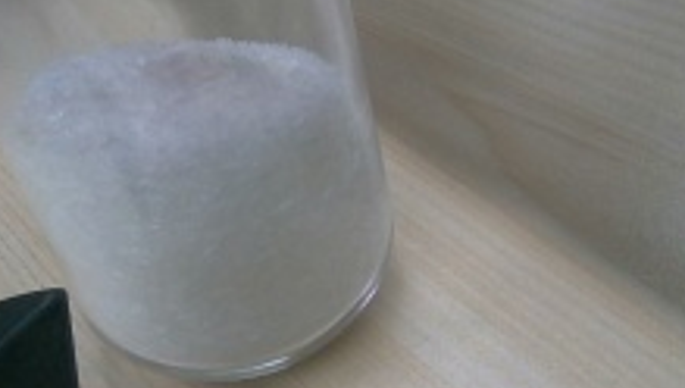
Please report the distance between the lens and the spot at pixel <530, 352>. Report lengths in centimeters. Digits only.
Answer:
12.6
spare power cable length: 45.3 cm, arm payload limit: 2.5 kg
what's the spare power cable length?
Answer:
45.3 cm
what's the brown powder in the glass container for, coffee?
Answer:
The contents are white and granular rather than brown powder, and I can't tell what they're for.
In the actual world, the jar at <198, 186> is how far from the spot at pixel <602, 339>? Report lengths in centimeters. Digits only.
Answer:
8.2
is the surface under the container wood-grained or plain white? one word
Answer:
Wood-grained
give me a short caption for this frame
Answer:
Glass of white granules on wood
